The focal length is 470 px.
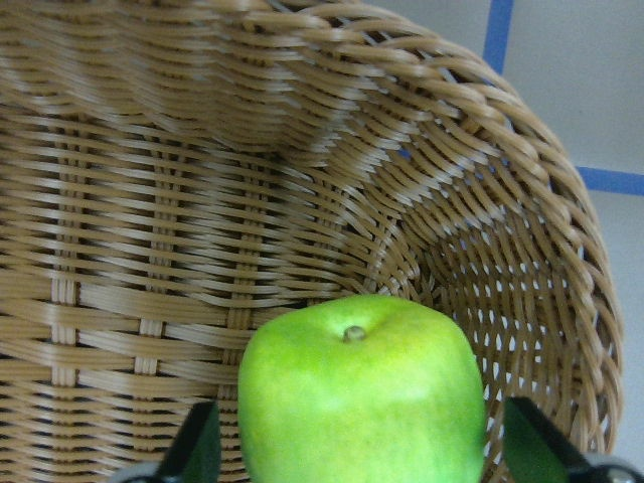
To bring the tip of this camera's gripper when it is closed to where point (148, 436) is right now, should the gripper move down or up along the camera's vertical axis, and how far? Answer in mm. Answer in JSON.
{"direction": "down", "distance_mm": 23}

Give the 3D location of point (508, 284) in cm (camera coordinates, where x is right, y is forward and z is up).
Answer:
(7.0, 17.8, -1.6)

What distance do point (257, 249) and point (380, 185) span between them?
0.182 ft

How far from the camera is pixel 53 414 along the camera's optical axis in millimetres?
186

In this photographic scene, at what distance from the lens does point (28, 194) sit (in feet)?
0.56

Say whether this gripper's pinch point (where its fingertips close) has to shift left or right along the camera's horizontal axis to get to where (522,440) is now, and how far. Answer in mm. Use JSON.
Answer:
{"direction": "right", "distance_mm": 43}

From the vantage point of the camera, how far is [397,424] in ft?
0.41

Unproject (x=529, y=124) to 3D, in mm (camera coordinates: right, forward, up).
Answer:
(62, 141, 35)

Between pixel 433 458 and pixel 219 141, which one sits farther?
pixel 219 141

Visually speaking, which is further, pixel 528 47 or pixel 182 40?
pixel 528 47

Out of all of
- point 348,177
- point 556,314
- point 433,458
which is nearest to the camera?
point 433,458

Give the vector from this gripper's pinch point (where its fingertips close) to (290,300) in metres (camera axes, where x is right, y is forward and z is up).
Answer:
(-0.026, 0.035, 0.033)

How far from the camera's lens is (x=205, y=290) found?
0.618ft

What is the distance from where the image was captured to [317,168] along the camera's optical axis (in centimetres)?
19.4

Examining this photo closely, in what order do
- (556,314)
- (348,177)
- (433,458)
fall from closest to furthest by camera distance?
(433,458) → (556,314) → (348,177)

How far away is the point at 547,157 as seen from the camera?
0.470 feet

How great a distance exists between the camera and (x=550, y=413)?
17.1 centimetres

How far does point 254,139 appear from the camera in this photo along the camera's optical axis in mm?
179

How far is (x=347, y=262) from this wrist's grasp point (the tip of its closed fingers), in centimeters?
6.1

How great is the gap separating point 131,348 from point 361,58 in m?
0.14

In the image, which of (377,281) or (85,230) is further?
(377,281)

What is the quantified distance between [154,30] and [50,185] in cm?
7.6

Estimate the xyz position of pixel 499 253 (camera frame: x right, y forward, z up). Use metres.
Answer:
(0.065, 0.174, -0.004)

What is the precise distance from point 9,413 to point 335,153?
0.542 feet

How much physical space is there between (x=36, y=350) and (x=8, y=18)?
11.8cm

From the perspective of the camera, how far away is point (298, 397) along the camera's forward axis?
13.1 centimetres

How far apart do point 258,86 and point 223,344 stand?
102mm
